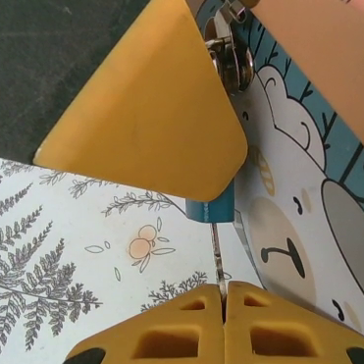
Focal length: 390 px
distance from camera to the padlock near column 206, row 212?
8.8 centimeters
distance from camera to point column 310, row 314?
7.4 centimeters
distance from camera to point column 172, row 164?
7.2 centimeters
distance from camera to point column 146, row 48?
6.0 centimeters
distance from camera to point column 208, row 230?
17.1 centimeters
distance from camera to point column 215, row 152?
7.7 centimeters
